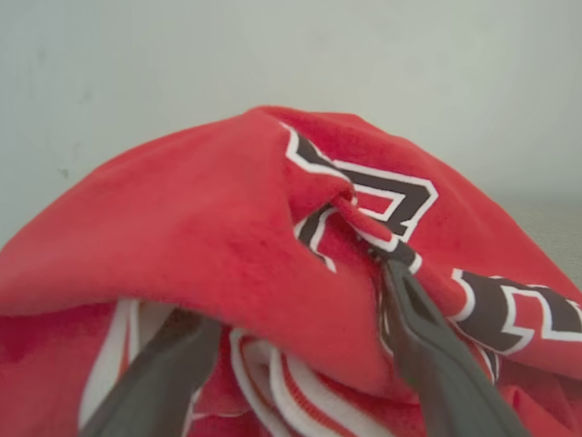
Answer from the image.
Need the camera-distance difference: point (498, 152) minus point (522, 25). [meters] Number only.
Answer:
0.095
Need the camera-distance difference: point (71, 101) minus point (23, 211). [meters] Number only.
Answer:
-0.067
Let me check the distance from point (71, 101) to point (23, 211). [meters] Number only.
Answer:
0.152
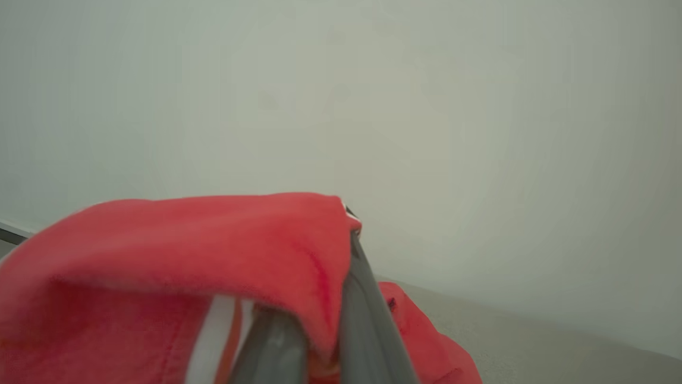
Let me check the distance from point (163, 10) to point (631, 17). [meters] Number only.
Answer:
0.896
